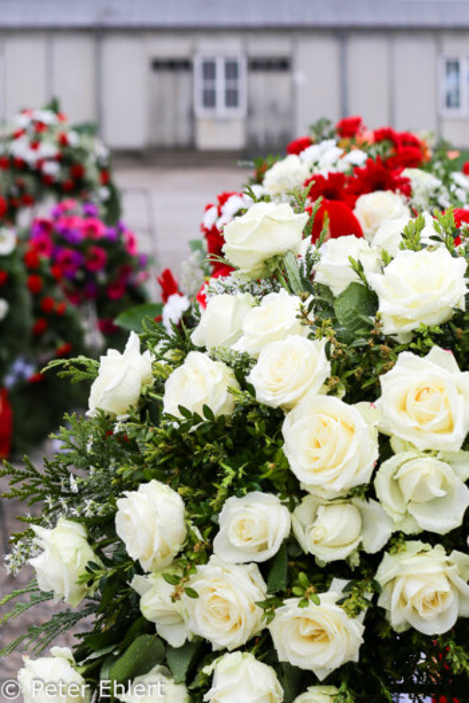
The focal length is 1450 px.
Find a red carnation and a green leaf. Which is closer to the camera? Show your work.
Red carnation: at (377, 180), depth ≈ 184.2 cm
Green leaf: at (355, 308), depth ≈ 130.0 cm
Compare the depths: 130.0 < 184.2
Closer to the camera: green leaf
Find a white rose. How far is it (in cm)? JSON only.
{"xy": [330, 445], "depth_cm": 121.0}
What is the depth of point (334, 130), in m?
2.28
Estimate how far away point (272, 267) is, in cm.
138.7
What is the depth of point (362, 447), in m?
1.21
